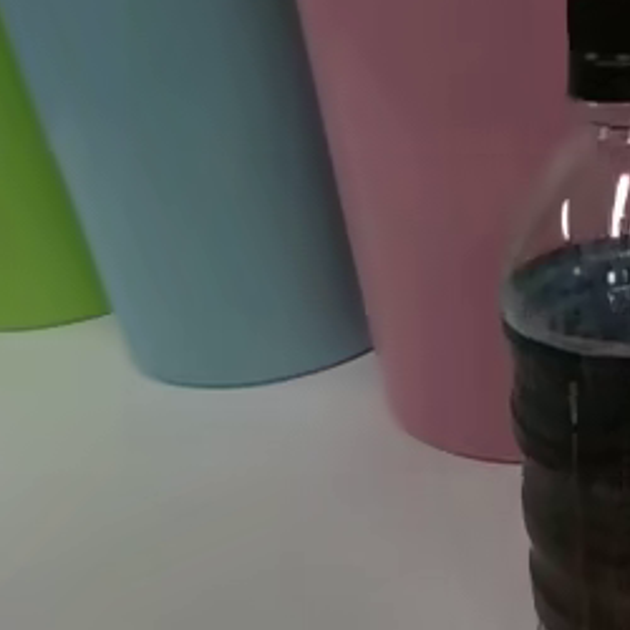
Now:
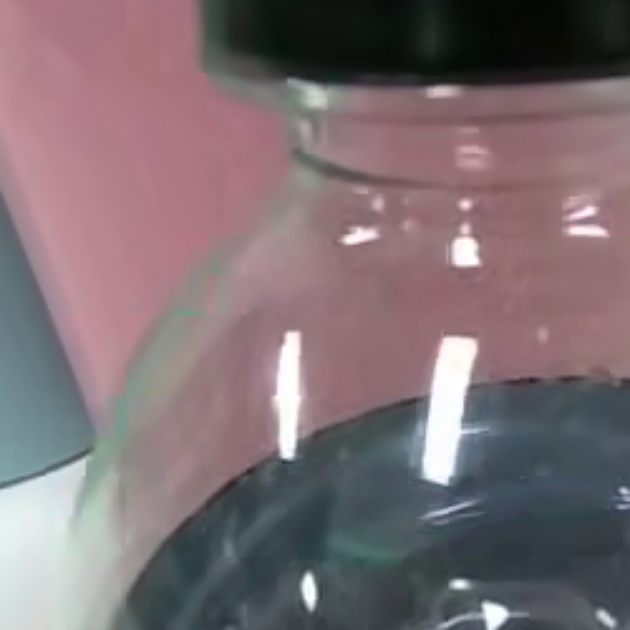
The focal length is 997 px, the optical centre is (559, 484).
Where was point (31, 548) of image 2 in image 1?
[316, 408]
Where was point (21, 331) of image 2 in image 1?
[317, 272]
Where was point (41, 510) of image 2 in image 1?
[320, 389]
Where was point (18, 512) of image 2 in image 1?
[306, 389]
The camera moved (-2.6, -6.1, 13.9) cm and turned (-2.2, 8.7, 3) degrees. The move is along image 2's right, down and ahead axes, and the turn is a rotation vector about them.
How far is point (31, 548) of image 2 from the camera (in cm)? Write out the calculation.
In image 1: (316, 408)
Lens distortion: small
Corrected for the turn = (316, 408) rotated by (2.2, -8.7, -3) degrees = (142, 382)
Parallax in y = 382 − 548 = -166 px
Pixels from centre = 382 − 484 = -102 px
Depth = (focal length × move down − pixels from centre × move ahead) / parallax = (997 × (-6.1) − (-102) × 13.9) / (-166) = (-6081.7 − (-1417.8)) / (-166) = -4663.9 / (-166) = 28.1 cm
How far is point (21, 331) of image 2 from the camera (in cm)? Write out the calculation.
In image 1: (317, 272)
Lens distortion: too large to triangulate
Depth by eye ≈ 28.3 cm
